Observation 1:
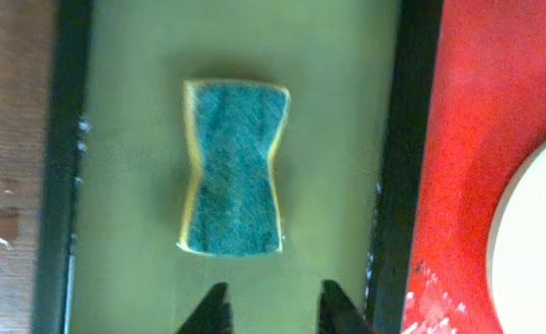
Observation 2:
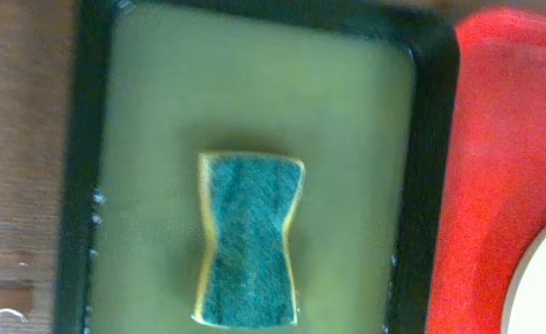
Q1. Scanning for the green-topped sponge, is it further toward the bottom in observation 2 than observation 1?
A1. Yes

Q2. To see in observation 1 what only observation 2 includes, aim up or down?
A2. Up

